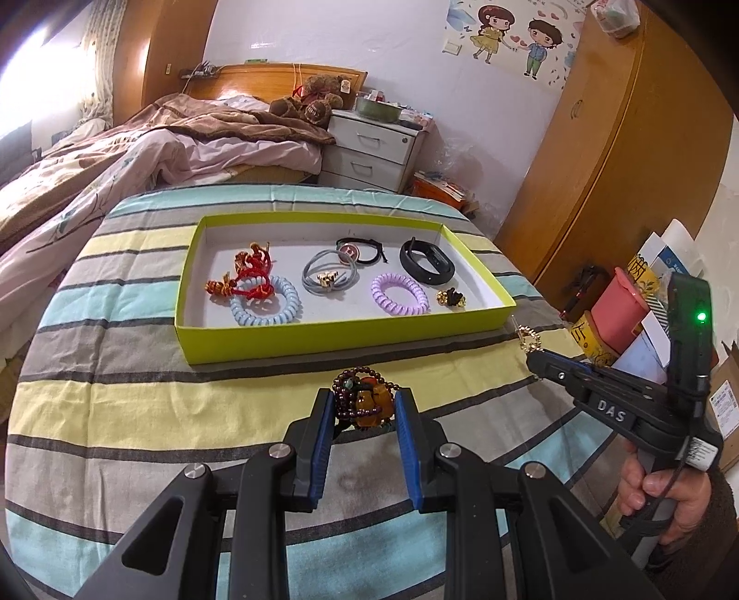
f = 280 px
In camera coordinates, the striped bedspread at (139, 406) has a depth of 12.6 cm.
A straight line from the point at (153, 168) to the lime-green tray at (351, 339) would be 67.4 cm long.
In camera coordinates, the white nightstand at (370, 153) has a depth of 108.8 cm.
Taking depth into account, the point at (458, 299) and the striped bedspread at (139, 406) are 27.2 cm apart.
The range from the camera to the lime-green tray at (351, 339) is 19.2 cm.
